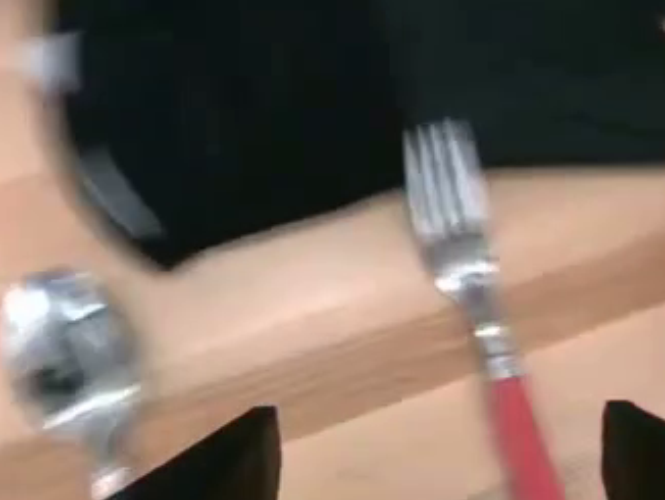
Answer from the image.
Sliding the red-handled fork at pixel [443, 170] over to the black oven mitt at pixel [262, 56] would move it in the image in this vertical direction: up.
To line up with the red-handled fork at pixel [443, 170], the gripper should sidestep right.
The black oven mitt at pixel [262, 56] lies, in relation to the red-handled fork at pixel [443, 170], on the left side of it in the image.
